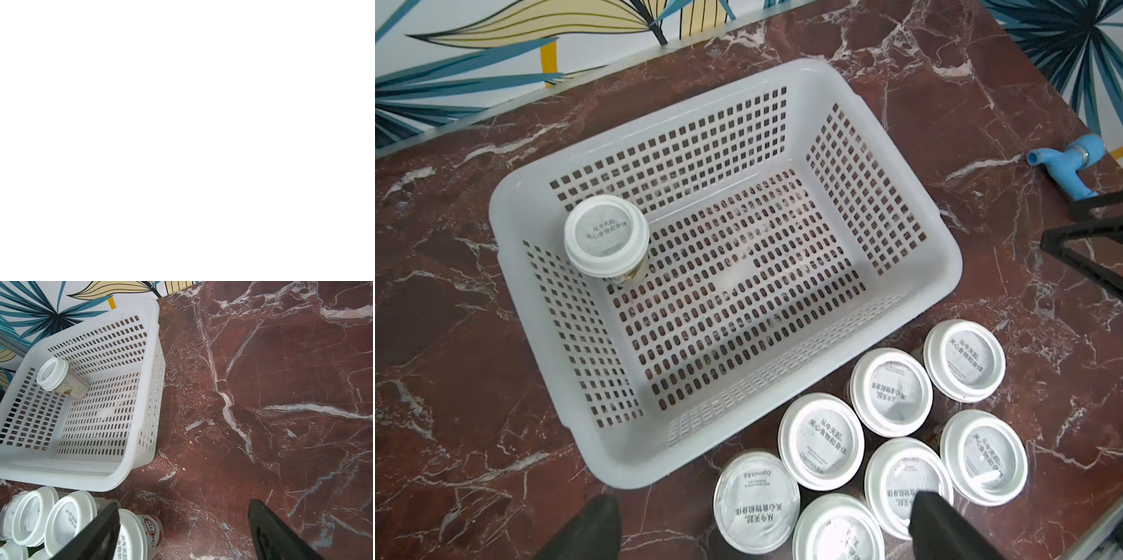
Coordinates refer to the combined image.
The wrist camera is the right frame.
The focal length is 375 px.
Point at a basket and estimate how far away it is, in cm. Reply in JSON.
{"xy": [589, 431], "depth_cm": 26.7}
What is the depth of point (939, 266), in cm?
34.2
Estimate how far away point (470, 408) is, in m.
0.356
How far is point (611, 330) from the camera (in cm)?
37.8
